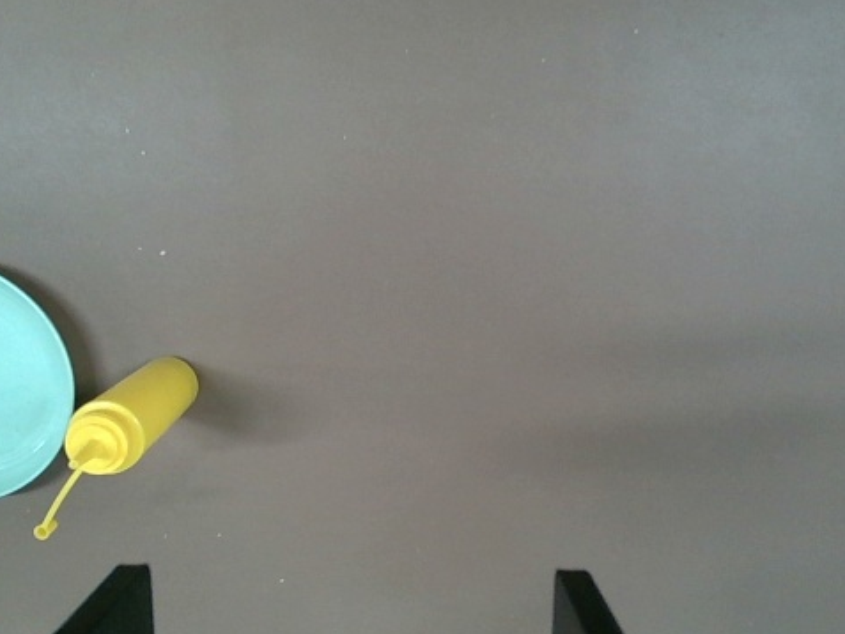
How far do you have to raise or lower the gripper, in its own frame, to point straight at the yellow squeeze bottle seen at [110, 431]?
2.6 cm down
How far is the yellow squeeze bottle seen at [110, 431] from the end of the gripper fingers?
approx. 29.6 cm
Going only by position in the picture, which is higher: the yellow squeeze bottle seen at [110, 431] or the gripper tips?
the yellow squeeze bottle seen at [110, 431]
